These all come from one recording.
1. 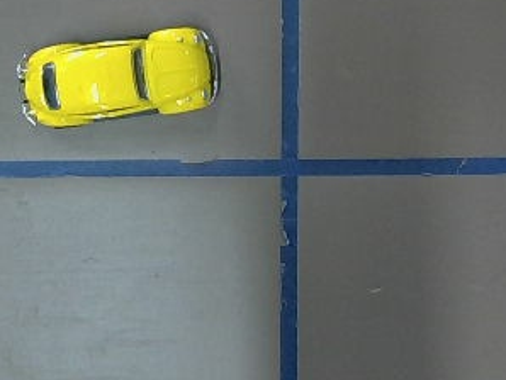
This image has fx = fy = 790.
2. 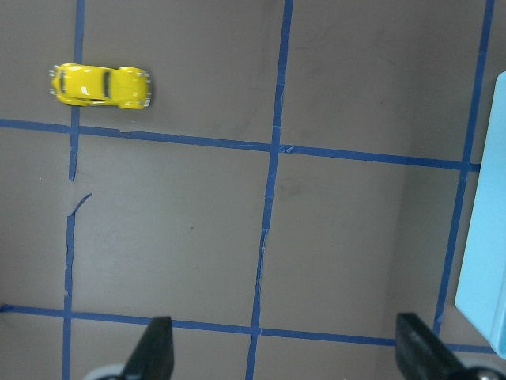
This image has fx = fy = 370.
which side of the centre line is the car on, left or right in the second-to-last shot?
left
